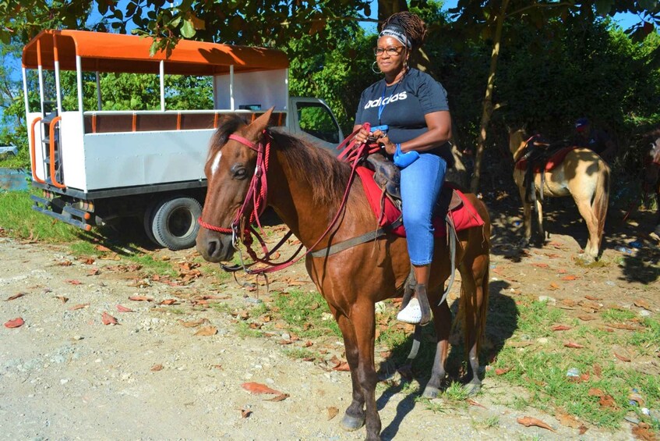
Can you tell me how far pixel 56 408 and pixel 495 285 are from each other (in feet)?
16.1

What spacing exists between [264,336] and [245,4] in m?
4.97

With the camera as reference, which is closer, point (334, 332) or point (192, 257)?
point (334, 332)

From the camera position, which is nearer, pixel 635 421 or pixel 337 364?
pixel 635 421

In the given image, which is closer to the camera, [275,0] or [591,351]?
[591,351]

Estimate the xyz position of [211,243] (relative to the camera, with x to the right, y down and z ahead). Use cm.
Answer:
(-61, 12, 279)

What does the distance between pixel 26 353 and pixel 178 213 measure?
4484 mm

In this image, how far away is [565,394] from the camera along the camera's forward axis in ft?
13.4

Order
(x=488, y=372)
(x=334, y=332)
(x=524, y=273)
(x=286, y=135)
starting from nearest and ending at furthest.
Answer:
(x=286, y=135) → (x=488, y=372) → (x=334, y=332) → (x=524, y=273)

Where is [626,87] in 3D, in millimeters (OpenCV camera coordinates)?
(5803, -2604, 10562)

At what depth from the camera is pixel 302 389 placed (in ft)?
13.7

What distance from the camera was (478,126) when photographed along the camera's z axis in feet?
38.9

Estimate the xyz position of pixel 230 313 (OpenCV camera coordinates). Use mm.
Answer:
(-1088, 1011, 5895)

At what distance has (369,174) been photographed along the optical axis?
3.54 metres

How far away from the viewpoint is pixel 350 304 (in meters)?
3.31

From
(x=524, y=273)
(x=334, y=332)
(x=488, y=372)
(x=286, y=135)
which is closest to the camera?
(x=286, y=135)

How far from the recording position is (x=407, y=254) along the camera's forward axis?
354 centimetres

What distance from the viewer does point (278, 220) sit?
10.3 meters

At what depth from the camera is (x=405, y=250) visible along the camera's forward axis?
11.6 ft

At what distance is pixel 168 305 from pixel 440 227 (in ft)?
12.0

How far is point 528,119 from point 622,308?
21.0ft

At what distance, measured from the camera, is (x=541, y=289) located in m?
6.48

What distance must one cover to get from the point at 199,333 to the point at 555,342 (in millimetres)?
3366
